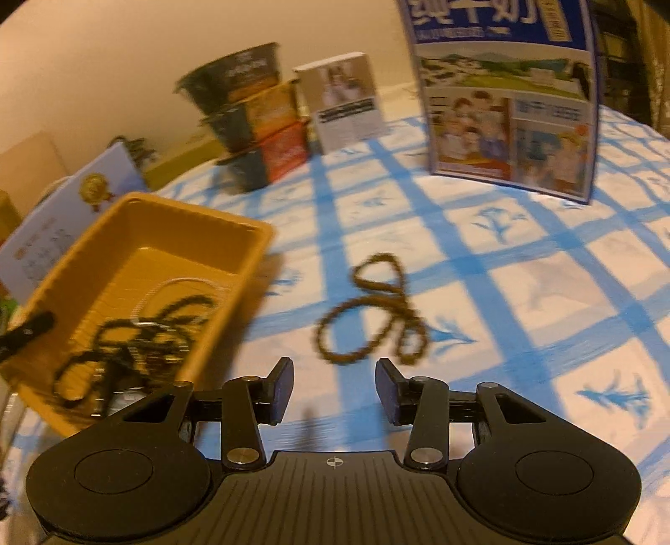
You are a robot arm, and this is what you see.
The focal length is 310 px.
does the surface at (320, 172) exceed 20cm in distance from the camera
Yes
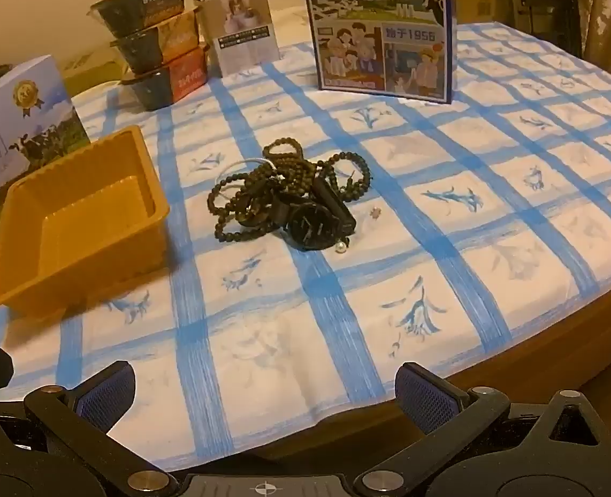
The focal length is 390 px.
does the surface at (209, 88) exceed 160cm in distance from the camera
No
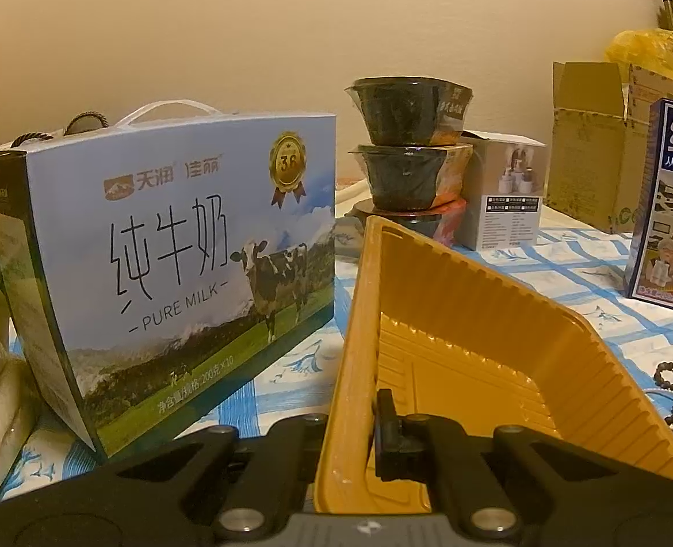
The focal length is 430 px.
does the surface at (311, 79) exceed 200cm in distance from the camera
No
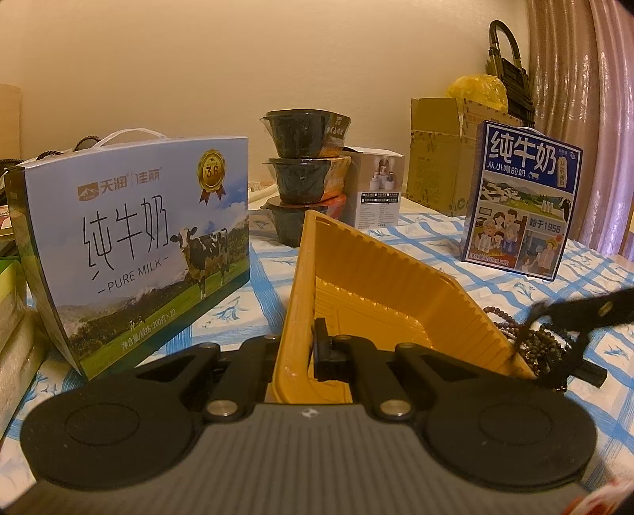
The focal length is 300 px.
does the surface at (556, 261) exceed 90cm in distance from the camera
No
